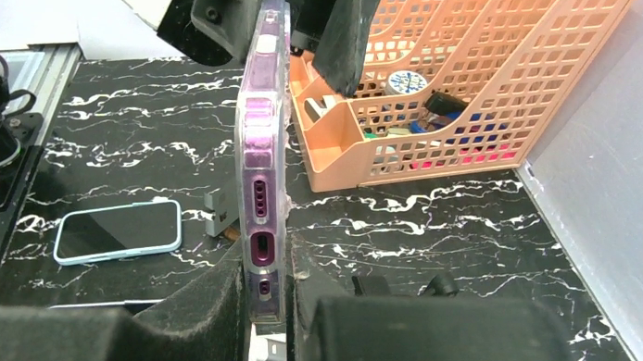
From the viewpoint of this photo, the orange basket is 50.6cm away.
Measured along its longest side, the phone located at column 119, row 231 is about 15.6cm.
The estimated depth of the phone located at column 119, row 231 from the camera is 50.8cm.
